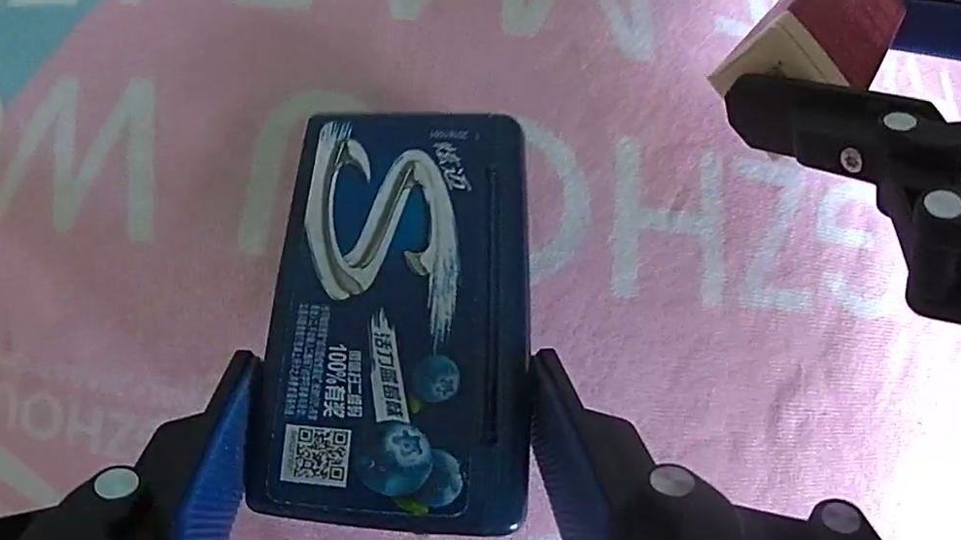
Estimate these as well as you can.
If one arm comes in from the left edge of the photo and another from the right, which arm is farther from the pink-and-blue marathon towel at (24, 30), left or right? Right.
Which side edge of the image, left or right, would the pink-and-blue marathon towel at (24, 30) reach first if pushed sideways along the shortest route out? Left.
